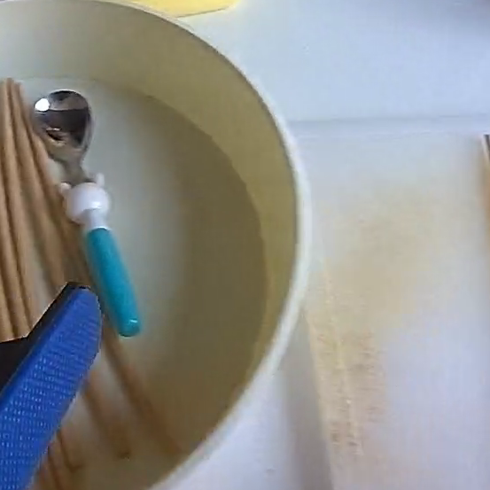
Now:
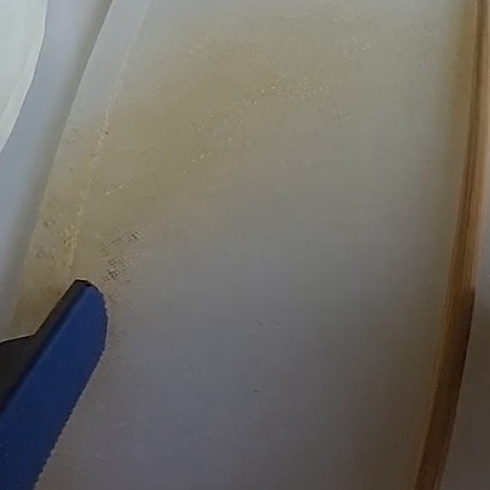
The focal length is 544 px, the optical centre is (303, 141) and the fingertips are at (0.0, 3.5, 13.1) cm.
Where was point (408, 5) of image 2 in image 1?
[452, 181]
